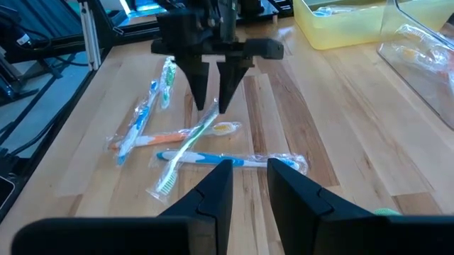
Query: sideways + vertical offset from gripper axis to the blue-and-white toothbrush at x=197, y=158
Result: 5.5 centimeters left, then 8.5 centimeters down
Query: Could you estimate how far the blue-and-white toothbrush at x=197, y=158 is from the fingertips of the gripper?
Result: about 19.3 centimeters
